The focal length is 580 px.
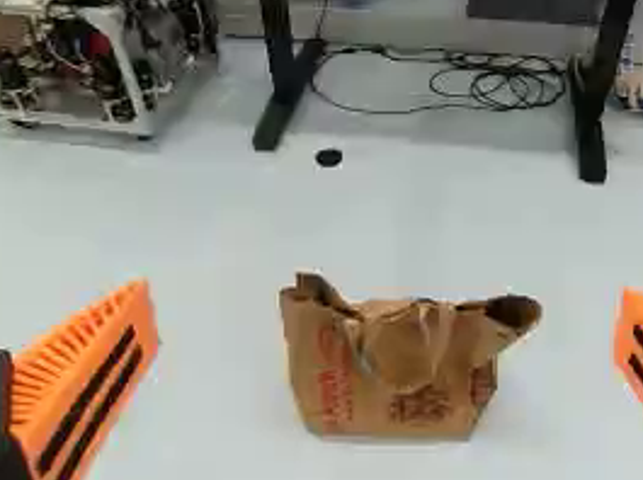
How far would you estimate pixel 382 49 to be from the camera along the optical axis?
194.5 cm

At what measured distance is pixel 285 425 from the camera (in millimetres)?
1067

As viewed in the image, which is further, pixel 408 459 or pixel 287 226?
pixel 287 226

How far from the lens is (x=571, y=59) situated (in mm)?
1788

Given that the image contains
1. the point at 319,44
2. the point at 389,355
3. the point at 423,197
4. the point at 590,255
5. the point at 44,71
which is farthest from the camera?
the point at 319,44

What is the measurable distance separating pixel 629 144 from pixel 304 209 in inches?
36.56

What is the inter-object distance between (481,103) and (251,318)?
97.1cm

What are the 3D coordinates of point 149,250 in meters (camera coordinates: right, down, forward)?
(-0.380, 0.019, 1.363)

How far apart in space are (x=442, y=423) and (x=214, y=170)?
34.36 inches

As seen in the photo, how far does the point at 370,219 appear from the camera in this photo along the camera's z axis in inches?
54.69

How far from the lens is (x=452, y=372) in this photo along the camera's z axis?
93.6cm

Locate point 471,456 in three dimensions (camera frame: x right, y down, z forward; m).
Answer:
(0.256, 0.365, 1.001)

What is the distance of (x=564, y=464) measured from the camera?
977 mm

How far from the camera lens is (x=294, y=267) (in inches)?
51.37

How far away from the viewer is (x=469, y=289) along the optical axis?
122.9 cm

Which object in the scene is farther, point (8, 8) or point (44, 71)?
point (44, 71)

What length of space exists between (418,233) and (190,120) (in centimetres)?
77.6

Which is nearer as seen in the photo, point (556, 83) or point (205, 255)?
point (205, 255)

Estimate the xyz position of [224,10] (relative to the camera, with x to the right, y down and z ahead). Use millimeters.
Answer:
(-333, -789, 1968)

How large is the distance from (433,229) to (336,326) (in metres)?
0.563

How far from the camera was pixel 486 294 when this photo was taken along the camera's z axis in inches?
47.91

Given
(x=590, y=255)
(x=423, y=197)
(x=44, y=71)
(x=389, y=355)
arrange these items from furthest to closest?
1. (x=44, y=71)
2. (x=423, y=197)
3. (x=590, y=255)
4. (x=389, y=355)

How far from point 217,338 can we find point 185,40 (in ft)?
3.051
